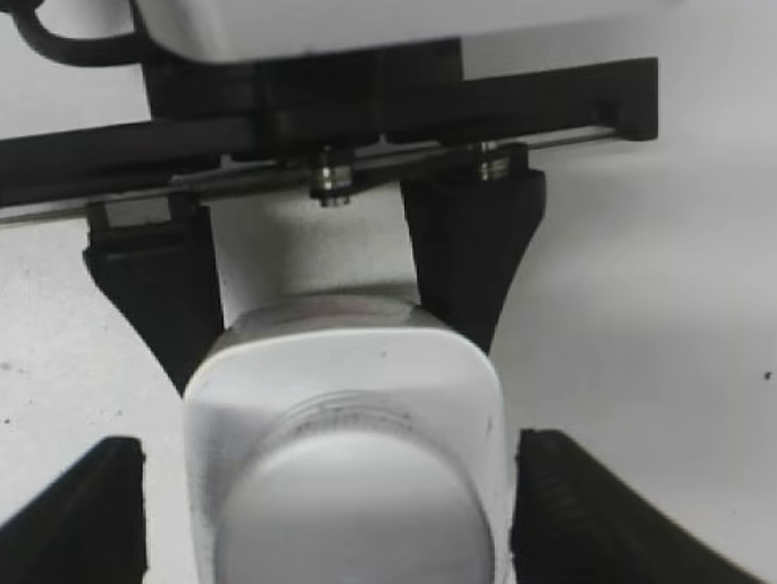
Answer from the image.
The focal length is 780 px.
(1) What is the distance that the fingertips are from the cap located at (x=357, y=581), in centimetres? Answer in a sentence.
Solution: The Euclidean distance from the gripper fingertips to the cap located at (x=357, y=581) is 2.1 cm.
